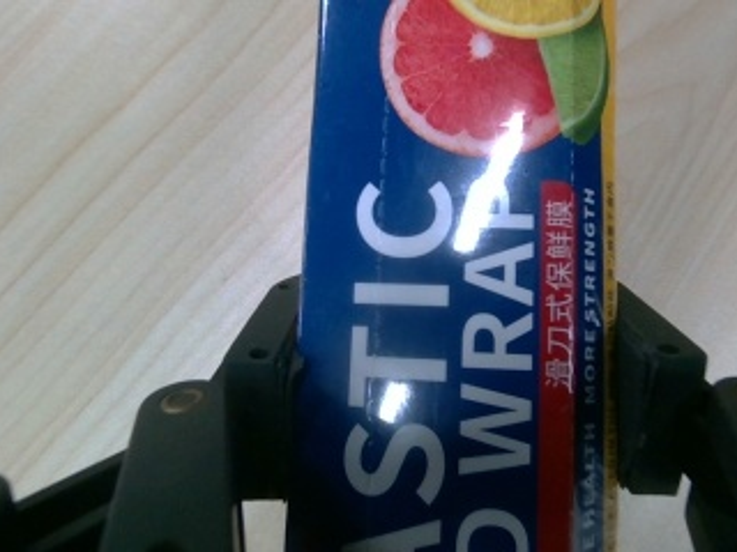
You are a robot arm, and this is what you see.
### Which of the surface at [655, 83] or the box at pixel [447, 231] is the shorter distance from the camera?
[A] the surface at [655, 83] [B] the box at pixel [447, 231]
B

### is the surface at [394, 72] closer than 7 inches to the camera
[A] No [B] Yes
B

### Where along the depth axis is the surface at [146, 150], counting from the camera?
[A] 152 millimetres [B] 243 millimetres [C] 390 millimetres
A

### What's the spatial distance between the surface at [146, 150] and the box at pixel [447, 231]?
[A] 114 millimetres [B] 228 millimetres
A

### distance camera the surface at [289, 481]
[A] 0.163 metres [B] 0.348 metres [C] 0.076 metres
C

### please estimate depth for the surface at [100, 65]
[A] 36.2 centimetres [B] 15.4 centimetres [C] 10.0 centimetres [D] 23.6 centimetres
B

